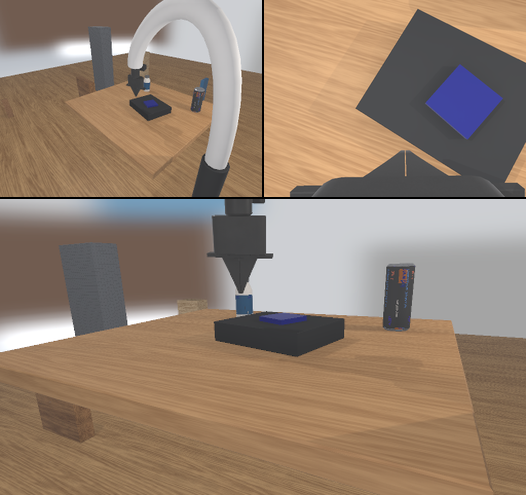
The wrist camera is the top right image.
### please estimate depth for the box @ column 428, row 70
No need to be exact. Tell me briefly.
Estimated at 20 centimeters.

### please estimate depth for the tile @ column 464, row 101
No need to be exact. Tell me briefly.
I'd say 18 centimeters.

### Range to point column 484, row 18? No need to be exact. Tell me briefly.
It's 24 centimeters away.

### Give the depth of point column 400, row 133 relative to the camera. No need to be exact. Tell me briefly.
19 centimeters, roughly.

